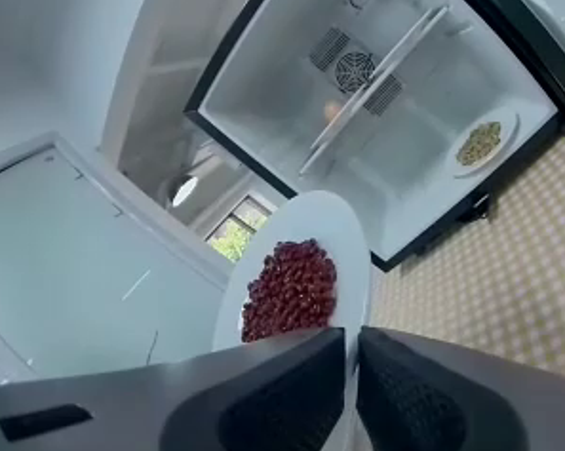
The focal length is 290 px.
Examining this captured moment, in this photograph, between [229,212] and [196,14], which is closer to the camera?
[196,14]

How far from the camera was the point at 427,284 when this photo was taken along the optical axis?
17.47 inches

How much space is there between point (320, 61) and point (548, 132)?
17.69 inches

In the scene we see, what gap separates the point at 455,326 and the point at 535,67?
1.194 ft

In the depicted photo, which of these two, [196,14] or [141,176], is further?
[141,176]

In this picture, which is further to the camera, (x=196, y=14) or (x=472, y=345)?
(x=196, y=14)

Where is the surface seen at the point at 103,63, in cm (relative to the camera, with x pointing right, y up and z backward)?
(-105.7, 86.1, -141.7)

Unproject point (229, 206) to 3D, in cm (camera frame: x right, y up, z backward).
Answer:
(-86.8, 30.0, -475.0)

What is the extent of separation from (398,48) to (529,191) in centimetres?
28.7

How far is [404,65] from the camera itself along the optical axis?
481 mm

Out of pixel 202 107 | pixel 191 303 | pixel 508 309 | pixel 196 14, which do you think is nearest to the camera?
pixel 508 309

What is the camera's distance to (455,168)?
16.43 inches

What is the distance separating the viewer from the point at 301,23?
46.4 centimetres

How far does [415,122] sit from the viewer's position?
0.531 m

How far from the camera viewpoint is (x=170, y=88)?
378.9 centimetres

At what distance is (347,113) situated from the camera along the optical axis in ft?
1.359

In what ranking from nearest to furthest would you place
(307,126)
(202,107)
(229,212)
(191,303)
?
(202,107), (307,126), (191,303), (229,212)

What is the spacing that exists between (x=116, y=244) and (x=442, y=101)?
1.618m

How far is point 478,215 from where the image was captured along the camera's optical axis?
0.397 metres

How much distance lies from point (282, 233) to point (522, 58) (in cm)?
37.9

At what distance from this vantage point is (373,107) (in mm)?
549

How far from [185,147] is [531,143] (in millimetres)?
4587

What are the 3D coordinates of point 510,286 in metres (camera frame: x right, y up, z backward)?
(0.269, -0.084, -0.278)
